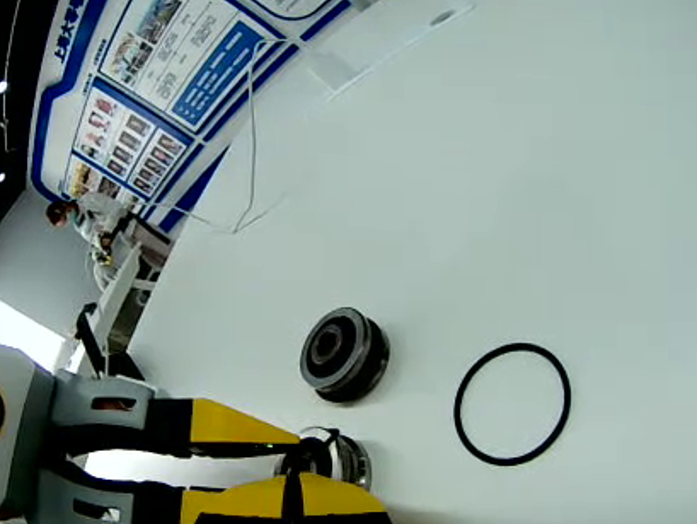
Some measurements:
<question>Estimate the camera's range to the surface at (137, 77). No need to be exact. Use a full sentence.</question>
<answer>Measured from the camera, the surface at (137, 77) is 84 inches away.</answer>
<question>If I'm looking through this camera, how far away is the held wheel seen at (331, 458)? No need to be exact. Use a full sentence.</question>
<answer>The photo places the held wheel seen at (331, 458) at a depth of 5 inches.</answer>
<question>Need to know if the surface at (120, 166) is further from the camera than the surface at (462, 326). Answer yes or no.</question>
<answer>yes</answer>
